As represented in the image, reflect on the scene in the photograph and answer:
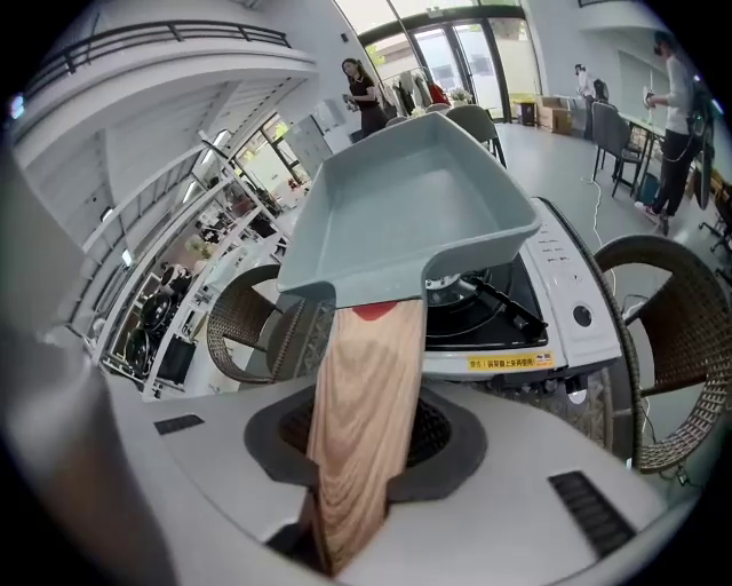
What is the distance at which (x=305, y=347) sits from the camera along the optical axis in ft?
1.146

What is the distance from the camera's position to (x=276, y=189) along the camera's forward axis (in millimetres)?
4655

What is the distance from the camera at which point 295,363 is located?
1.091ft

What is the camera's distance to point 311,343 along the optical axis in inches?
13.80

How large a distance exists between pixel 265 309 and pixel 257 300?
6.4cm

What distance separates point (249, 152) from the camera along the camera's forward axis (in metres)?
3.827

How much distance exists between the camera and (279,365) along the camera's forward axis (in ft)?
1.108

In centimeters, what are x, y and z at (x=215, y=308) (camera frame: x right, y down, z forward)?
(-70.9, 9.0, 65.5)

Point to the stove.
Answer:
(561, 276)

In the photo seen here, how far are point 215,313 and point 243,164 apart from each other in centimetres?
621.9

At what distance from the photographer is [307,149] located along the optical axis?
3.303 metres

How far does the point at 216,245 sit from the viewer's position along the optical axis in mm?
1405

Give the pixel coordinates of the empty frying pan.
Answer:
[400,207]

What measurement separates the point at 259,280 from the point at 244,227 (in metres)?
1.024

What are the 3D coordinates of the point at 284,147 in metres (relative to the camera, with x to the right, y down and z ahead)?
(-2.333, -3.952, 3.771)
